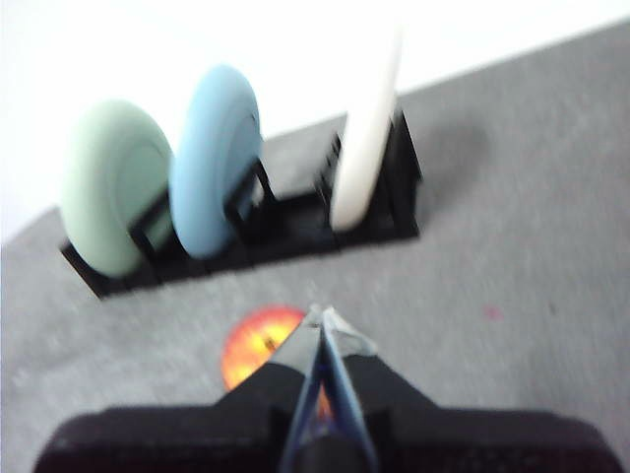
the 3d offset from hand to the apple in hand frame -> Left 4.3 centimeters / down 9.0 centimeters / forward 12.0 centimeters.
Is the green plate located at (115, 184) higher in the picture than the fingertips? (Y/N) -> Y.
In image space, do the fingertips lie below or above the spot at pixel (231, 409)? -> Above.
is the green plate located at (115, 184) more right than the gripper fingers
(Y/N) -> N.
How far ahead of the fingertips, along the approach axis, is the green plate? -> 32.8 centimeters.
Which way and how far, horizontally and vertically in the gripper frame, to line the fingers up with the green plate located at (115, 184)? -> Left 21.0 centimeters / down 4.4 centimeters.
